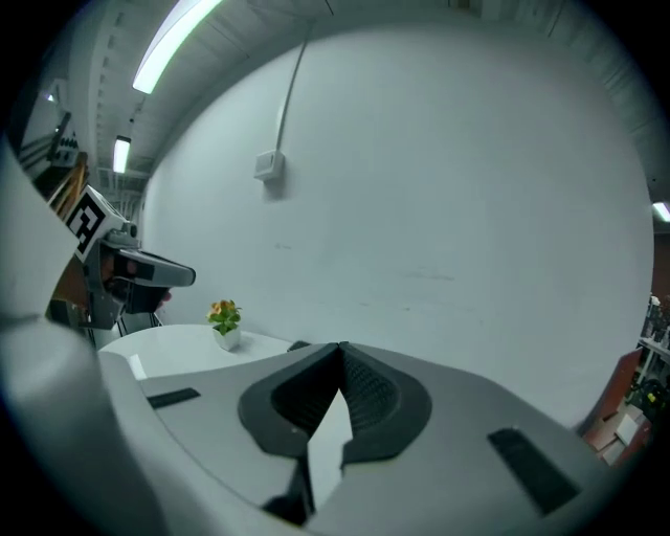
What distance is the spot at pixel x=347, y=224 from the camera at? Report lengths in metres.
The estimated depth of the spot at pixel x=347, y=224 from the camera is 0.391 m.

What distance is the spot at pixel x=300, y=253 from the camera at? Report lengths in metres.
The estimated depth of the spot at pixel x=300, y=253 from the camera is 0.445 m.

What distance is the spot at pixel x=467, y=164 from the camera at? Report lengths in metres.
The estimated depth of the spot at pixel x=467, y=164 from the camera is 0.269 m.

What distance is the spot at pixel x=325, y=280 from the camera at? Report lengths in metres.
The estimated depth of the spot at pixel x=325, y=280 from the camera is 0.423 m.

